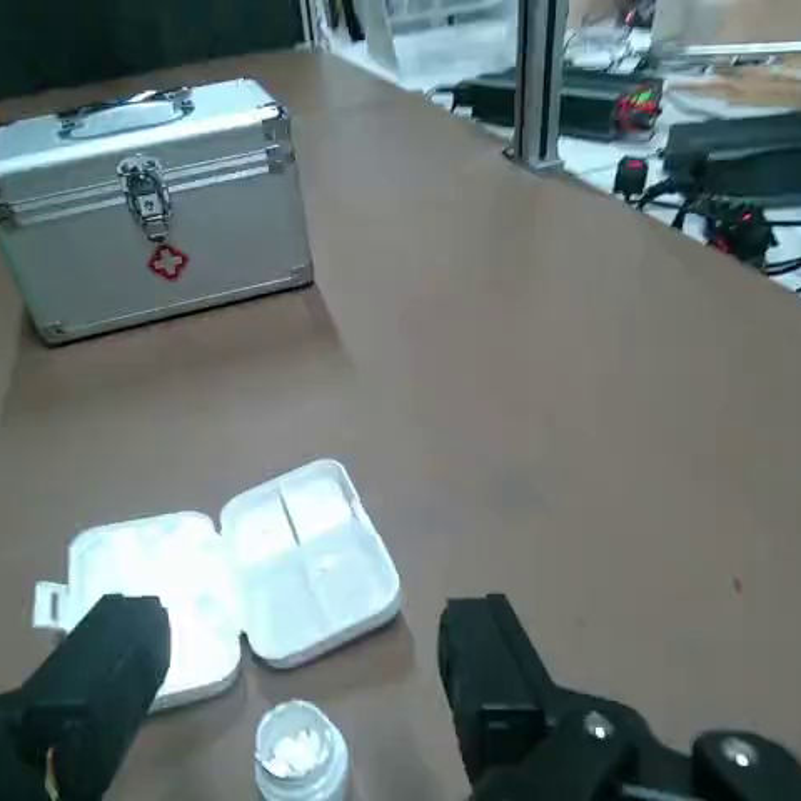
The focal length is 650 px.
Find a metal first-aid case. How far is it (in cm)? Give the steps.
Position in the image: (147, 207)
Edge pixels: (117, 102), (167, 315)
Span in the image = √((167 − 117)² + (315 − 102)²) = 219 px
Real span ≈ 17.4 cm
Depth = focal length × real span / span in the image = 650 × 17.4 / 219 = 51.6 cm
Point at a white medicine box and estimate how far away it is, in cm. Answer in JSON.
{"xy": [296, 574], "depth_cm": 31.7}
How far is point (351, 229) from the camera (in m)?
0.697
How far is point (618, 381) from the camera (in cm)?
43.9
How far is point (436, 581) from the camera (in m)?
0.328
